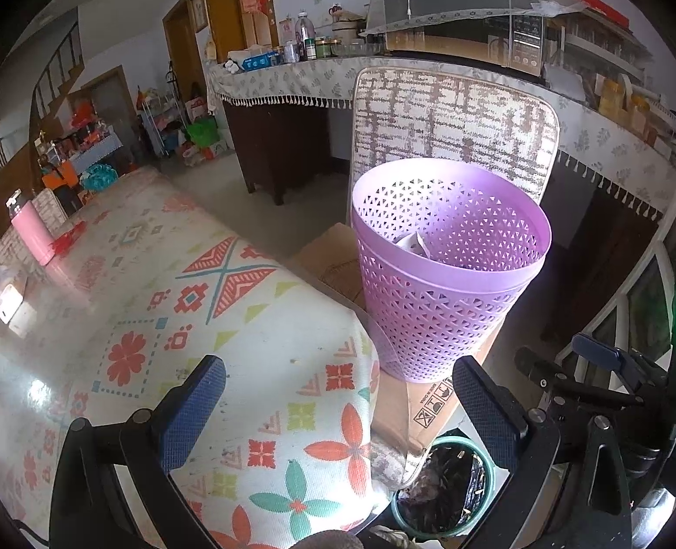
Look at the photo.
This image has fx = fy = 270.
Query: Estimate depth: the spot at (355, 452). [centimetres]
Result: 12.5 cm
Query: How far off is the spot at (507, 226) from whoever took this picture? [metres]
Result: 0.292 m
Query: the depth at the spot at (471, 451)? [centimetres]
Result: 47.3 cm
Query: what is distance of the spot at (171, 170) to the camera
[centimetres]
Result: 262.1 cm
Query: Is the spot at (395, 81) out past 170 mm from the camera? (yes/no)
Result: yes
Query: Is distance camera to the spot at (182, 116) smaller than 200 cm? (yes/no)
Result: no
